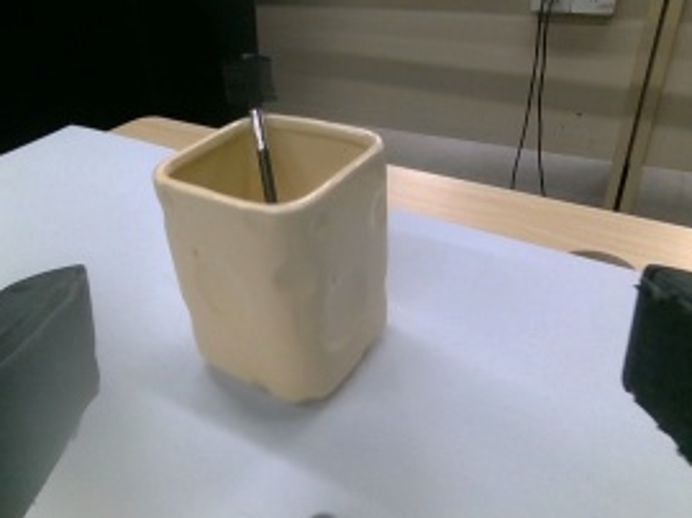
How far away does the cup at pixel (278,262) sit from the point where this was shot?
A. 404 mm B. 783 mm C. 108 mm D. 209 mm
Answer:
D. 209 mm
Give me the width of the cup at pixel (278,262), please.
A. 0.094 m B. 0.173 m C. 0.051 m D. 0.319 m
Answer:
A. 0.094 m
